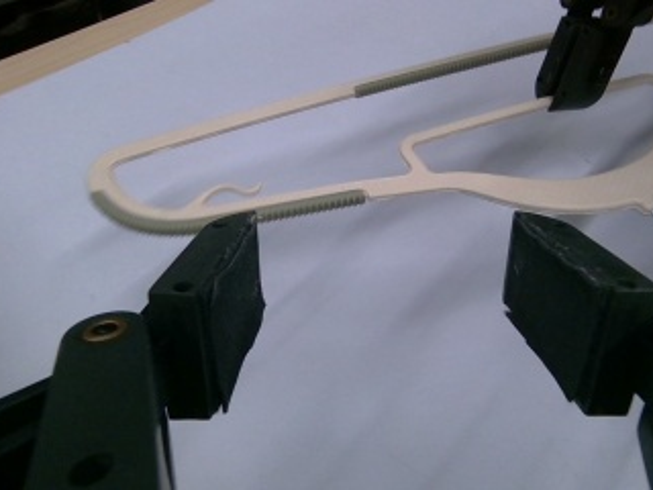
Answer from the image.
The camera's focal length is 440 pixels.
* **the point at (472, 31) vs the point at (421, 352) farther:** the point at (472, 31)
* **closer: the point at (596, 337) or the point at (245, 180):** the point at (596, 337)
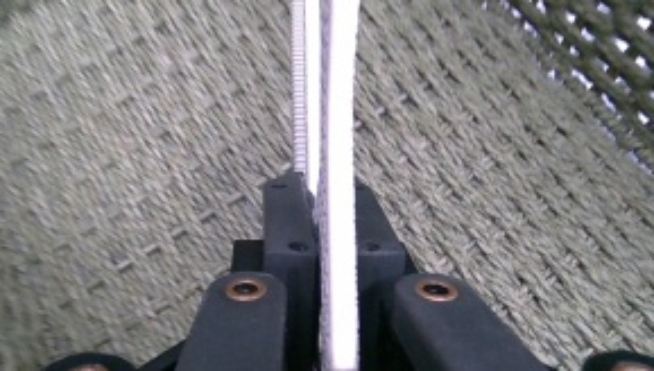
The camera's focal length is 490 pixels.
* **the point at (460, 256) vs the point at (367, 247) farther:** the point at (460, 256)
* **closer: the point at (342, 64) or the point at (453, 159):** the point at (342, 64)
